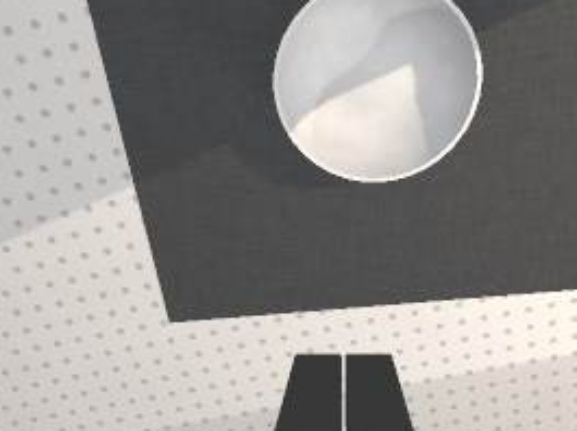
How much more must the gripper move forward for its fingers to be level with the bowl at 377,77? Approximately 33.1 cm.
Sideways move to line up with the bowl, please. Right: 2.7 cm.
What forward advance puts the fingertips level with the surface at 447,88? Approximately 31.9 cm.
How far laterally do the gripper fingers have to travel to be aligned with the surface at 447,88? Right: 7.6 cm.
